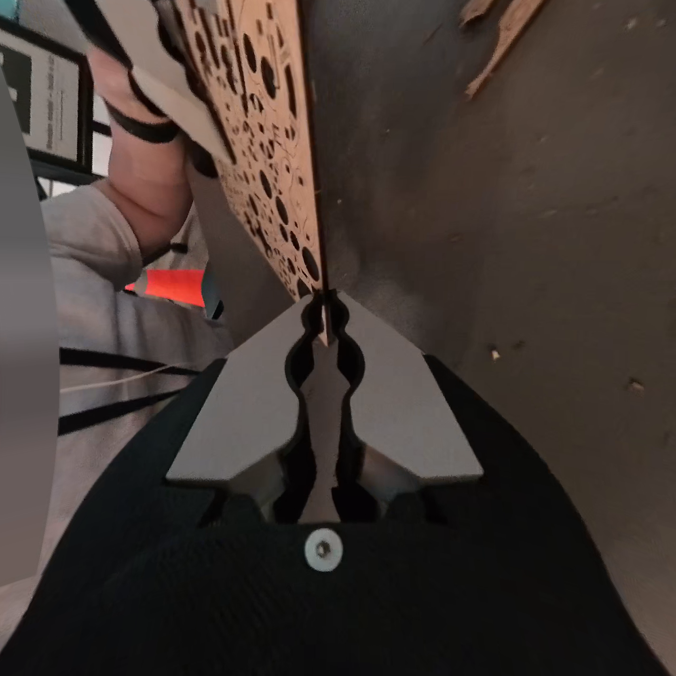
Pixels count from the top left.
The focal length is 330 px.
| the point at <221, 402> vs the dark table near <529, 229> closest | The point at <221, 402> |
| the point at <252, 28> depth (from camera) | 92 mm |
| farther from lens, the point at <365, 33> or the point at <72, 474> | The point at <72, 474> |
